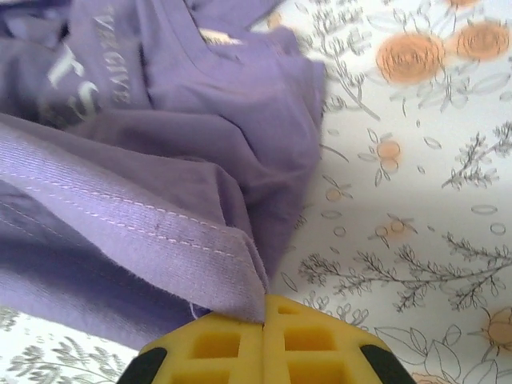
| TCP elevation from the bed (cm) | 9.3 |
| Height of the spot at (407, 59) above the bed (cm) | 0.0 |
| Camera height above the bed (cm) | 18.8 |
